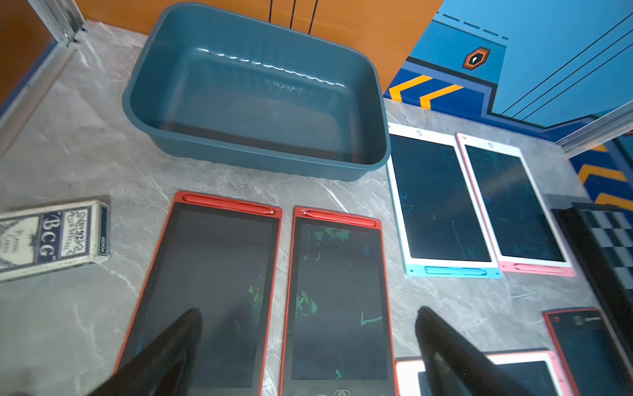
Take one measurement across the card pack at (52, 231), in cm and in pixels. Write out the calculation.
True span ~ 6.7 cm
Opposite edges: (49, 206), (58, 270)
Apparent span = sqrt((58 - 49)**2 + (270 - 206)**2) = 65 px
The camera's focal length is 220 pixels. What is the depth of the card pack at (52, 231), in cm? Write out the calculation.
Distance from the camera = focal length * true span / apparent span = 220 * 6.7 / 65 = 22.7 cm
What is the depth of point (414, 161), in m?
0.43
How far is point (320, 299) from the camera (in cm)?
28.9
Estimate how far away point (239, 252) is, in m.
0.28
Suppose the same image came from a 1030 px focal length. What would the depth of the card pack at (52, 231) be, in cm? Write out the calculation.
Distance from the camera = focal length * true span / apparent span = 1030 * 6.7 / 65 = 106.2 cm
